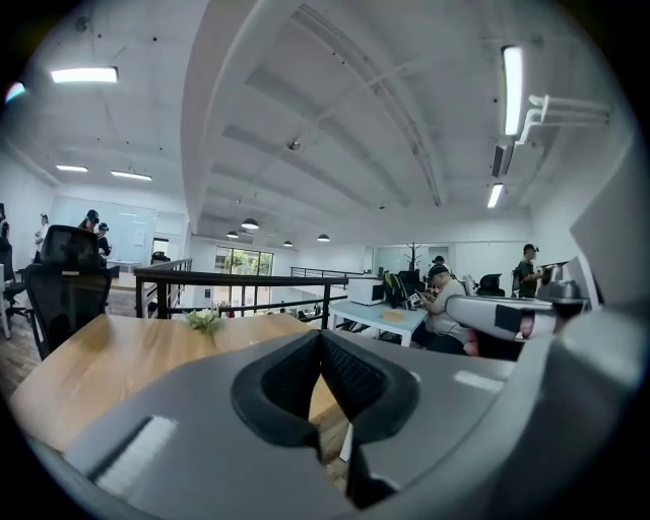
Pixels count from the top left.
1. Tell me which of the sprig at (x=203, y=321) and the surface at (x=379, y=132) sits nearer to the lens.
Measured from the camera, the closer of the sprig at (x=203, y=321) and the surface at (x=379, y=132) is the sprig at (x=203, y=321).
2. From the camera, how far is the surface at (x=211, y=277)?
Measured from the camera, the surface at (x=211, y=277) is 0.9 m away.
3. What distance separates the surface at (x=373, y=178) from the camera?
The camera is separated from the surface at (x=373, y=178) by 4.1 m.
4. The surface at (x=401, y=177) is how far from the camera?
The camera is separated from the surface at (x=401, y=177) by 3.7 m.
